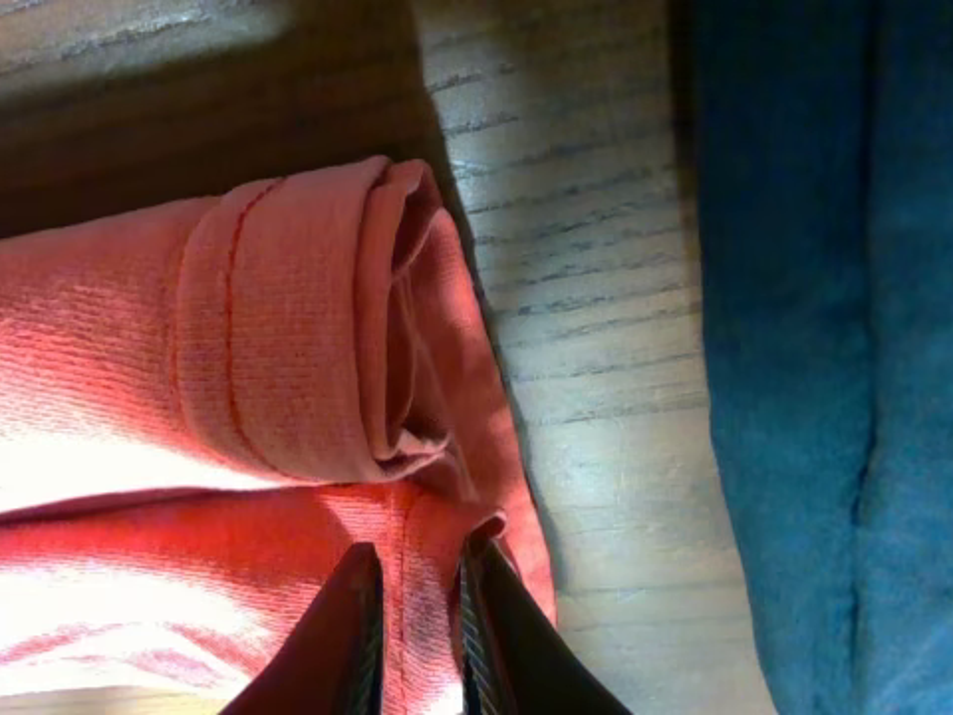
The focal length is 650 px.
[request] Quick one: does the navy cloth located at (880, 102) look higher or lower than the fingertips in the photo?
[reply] higher
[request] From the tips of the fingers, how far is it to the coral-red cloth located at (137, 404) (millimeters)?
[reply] roughly 51 mm
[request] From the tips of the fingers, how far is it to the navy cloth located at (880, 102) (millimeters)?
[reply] roughly 80 mm
